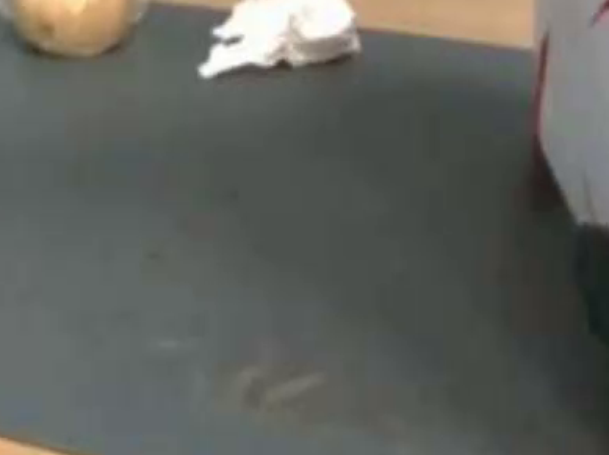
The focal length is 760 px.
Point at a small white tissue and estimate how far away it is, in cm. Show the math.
Location: (298, 25)
Endpoints: (215, 37), (353, 14)
Span in the image = sqrt((353 - 215)**2 + (37 - 14)**2) = 140 px
Physical span ~ 9.0 cm
Depth = focal length * physical span / span in the image = 760 * 9.0 / 140 = 48.9 cm
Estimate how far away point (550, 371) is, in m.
0.276
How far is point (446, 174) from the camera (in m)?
0.387
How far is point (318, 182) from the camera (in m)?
0.375
